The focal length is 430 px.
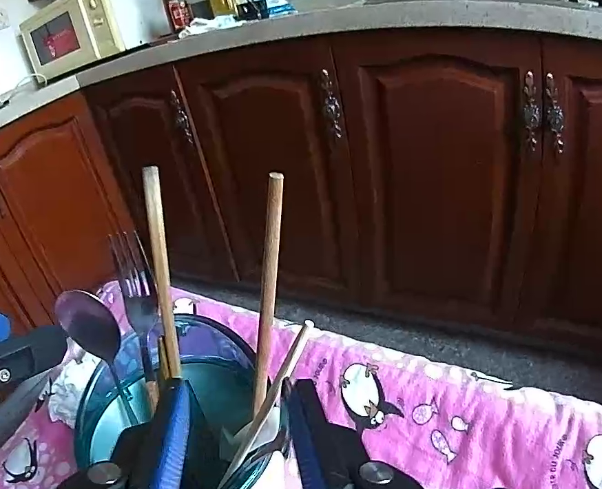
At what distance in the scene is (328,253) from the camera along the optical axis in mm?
1070

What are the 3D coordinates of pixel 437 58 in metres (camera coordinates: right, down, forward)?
(0.257, -0.337, 0.695)

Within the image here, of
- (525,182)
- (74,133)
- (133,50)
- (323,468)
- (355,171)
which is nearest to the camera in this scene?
(323,468)

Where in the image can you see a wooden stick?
[269,279]

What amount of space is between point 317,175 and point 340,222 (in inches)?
4.86

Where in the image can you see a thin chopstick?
[283,375]

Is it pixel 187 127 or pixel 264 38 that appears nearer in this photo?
pixel 264 38

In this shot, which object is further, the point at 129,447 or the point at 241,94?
the point at 241,94

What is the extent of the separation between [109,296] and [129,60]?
777 mm

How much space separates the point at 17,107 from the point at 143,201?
19.83 inches

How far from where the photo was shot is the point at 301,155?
945 millimetres

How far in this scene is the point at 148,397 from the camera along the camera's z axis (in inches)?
9.64

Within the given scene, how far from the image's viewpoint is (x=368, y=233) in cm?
98.2

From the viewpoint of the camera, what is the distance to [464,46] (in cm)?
66.0

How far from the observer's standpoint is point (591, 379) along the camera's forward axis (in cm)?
83.9

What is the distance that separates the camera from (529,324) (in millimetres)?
897

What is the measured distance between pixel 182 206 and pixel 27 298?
53.3cm

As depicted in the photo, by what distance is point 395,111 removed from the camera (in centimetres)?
79.1

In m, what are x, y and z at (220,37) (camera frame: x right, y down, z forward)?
(-0.157, -0.453, 0.834)
